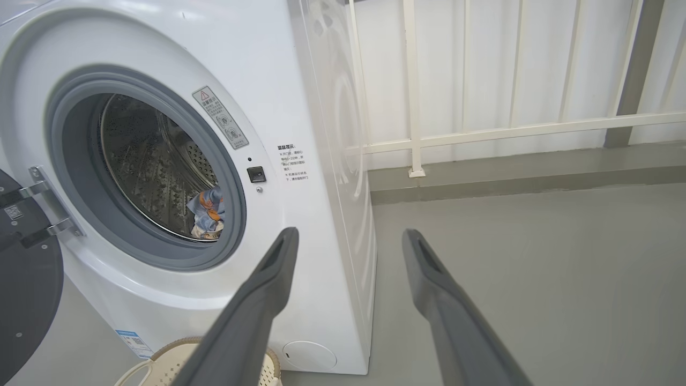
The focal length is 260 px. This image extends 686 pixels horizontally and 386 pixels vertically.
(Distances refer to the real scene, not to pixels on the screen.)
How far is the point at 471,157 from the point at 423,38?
526mm

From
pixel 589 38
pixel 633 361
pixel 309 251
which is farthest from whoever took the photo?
pixel 589 38

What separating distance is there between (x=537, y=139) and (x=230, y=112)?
1.216 meters

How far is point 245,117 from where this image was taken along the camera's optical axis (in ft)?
1.012

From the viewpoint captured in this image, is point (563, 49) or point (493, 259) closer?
point (493, 259)

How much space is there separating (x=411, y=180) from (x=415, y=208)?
0.112 m

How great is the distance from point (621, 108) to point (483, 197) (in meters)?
0.575

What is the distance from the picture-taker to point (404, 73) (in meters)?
0.958

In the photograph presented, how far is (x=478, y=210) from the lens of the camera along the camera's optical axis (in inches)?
38.37

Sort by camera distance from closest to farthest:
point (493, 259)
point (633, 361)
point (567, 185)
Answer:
point (633, 361)
point (493, 259)
point (567, 185)

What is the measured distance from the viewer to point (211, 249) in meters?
0.438

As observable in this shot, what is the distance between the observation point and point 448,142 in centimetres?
102.2

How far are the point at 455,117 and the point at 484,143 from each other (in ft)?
0.654

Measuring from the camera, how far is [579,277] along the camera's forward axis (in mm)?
619

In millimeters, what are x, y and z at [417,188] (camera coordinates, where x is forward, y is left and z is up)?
(1015, -282, 16)

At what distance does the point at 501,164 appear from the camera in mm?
1117

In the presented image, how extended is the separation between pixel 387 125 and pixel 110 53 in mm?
887

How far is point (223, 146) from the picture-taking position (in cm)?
33.3

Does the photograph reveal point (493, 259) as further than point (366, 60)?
No

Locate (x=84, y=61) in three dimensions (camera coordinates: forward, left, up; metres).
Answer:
(0.301, 0.317, 0.160)

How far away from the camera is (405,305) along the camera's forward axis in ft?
2.077

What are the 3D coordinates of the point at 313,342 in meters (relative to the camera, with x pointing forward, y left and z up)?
(0.456, 0.054, -0.261)

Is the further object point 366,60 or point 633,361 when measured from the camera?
point 366,60
